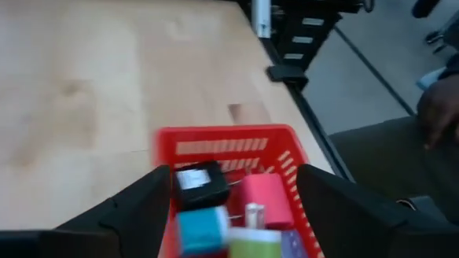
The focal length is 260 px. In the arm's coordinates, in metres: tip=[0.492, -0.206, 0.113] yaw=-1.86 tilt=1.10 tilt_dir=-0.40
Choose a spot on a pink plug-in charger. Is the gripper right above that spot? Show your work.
Pink plug-in charger: pixel (262, 188)
Spot straight below the gripper: (202, 230)
Error right in the picture ~ 0.045 m
Error up in the picture ~ 0.035 m
Picture right, in the arm's axes = (cos(yaw), sin(yaw)) = (cos(-1.86), sin(-1.86)) = (-0.285, -0.958)
Picture up, in the arm's axes = (-sin(yaw), cos(yaw)) = (0.958, -0.285)
Move = error right * picture right + error up * picture up = 0.045 * (-0.285, -0.958) + 0.035 * (0.958, -0.285) = (0.021, -0.053) m
Target = tip + move = (0.492, -0.206) + (0.021, -0.053) = (0.513, -0.259) m
Length of the move = sqrt(0.021**2 + (-0.053)**2) = 0.057 m
Lined up (within 0.02 m)? 0.057 >= 0.02, so no
